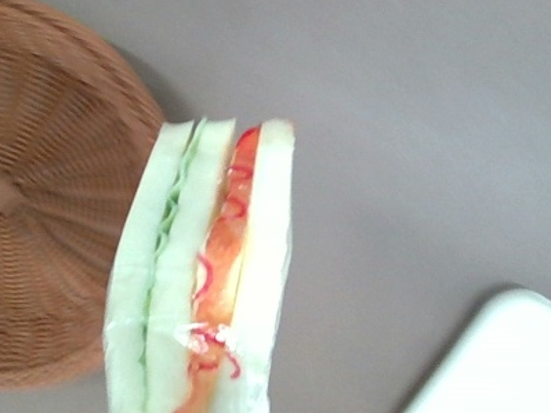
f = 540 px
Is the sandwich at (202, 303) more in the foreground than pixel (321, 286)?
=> yes
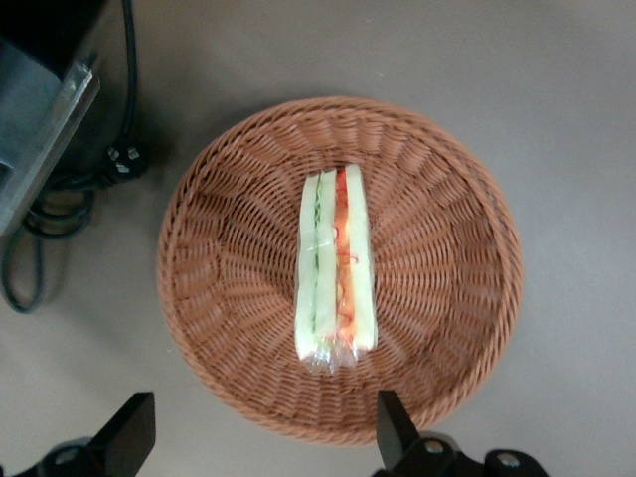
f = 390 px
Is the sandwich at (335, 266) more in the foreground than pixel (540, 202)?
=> yes
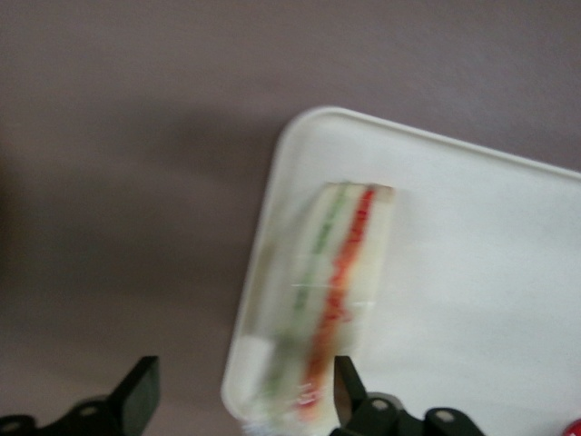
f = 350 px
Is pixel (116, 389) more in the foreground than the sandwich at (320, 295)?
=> yes
